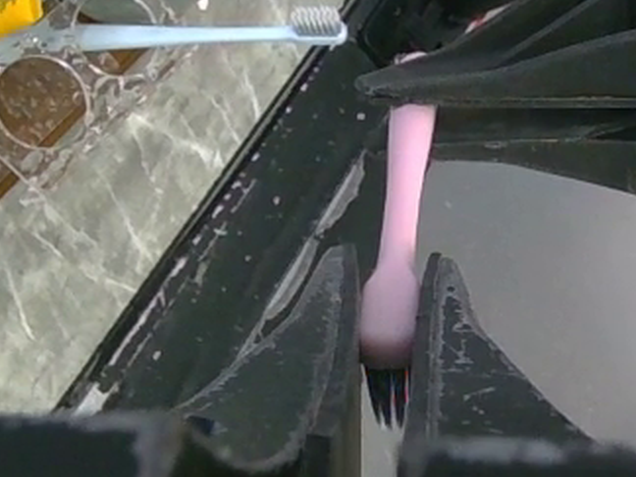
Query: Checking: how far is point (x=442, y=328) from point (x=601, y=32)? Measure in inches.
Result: About 6 inches
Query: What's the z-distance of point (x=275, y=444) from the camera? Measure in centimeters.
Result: About 7 centimeters
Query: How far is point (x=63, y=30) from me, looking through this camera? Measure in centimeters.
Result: About 36 centimeters
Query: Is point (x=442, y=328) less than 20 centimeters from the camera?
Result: Yep
